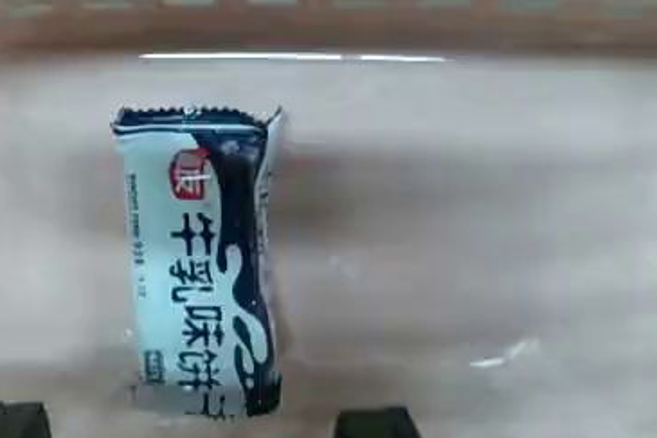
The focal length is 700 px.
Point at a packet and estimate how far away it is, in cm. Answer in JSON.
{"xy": [198, 262], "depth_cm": 19.6}
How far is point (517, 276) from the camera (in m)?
0.21
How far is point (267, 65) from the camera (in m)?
0.21
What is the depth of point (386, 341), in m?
0.22
